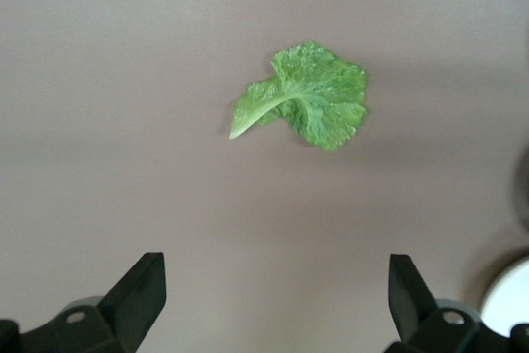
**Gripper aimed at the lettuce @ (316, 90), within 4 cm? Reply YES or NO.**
NO

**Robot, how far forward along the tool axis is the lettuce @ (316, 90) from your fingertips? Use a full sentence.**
Depth-wise, along the approach, the lettuce @ (316, 90) lies in front of the fingers by 0.292 m.

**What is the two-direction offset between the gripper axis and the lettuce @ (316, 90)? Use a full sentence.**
The gripper should go 0.027 m to the right and 0.085 m up.

